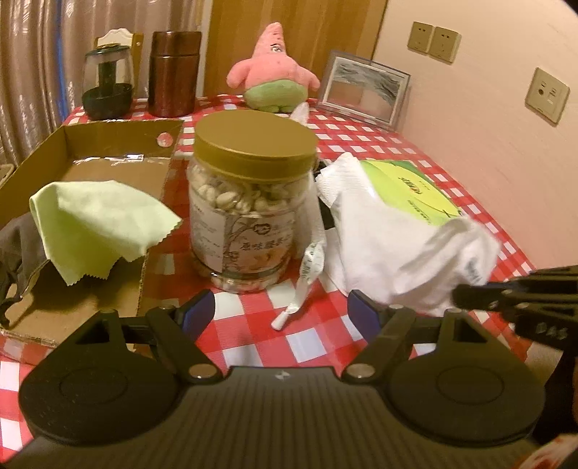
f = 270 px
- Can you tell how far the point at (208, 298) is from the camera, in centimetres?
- The camera is 13.1 cm from the point at (208, 298).
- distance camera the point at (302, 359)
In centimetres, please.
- Looks like 19.8 cm.
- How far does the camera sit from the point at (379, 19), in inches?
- Close to 23.6 in.
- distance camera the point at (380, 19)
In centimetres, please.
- Estimated at 60.0 cm.
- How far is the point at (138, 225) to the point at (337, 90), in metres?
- Looks like 0.624 m.
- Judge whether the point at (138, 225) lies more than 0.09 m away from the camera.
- Yes
